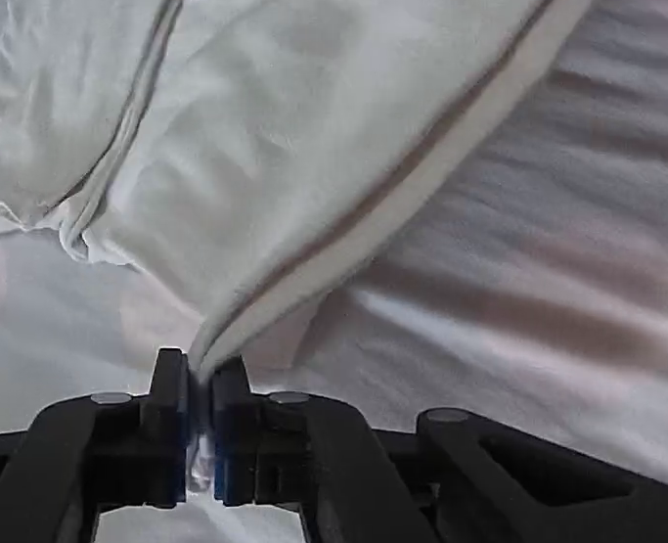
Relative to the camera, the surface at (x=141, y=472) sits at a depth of 10.1 centimetres.
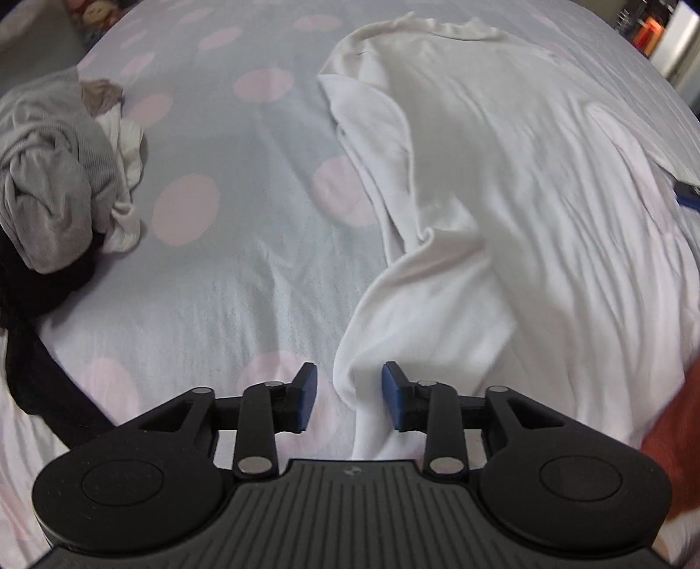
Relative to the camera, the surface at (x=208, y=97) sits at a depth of 30.5 centimetres.
